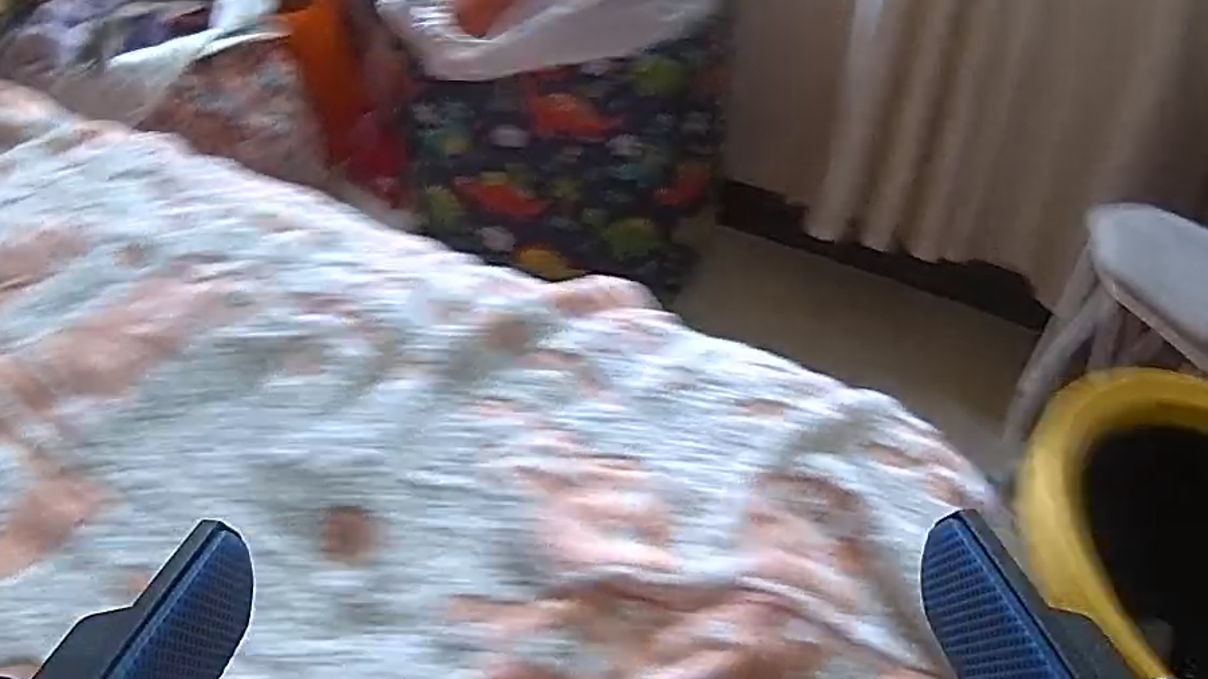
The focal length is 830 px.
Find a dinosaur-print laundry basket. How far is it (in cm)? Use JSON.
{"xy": [559, 172], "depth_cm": 117.2}
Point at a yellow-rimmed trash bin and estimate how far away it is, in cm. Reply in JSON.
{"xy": [1183, 505], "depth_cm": 36.9}
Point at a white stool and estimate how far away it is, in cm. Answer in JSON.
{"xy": [1161, 281], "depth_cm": 68.1}
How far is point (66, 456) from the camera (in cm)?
25.5
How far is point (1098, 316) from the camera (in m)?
0.767
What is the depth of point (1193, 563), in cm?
37.3
